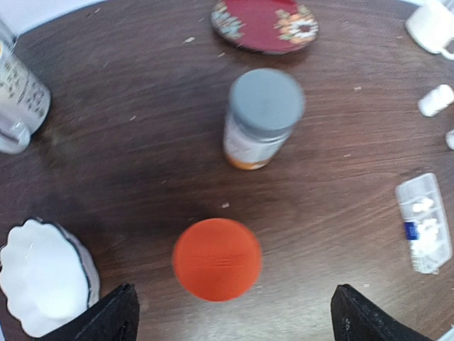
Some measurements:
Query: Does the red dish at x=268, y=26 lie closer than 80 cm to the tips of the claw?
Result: yes
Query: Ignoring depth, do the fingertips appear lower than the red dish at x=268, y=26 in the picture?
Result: yes
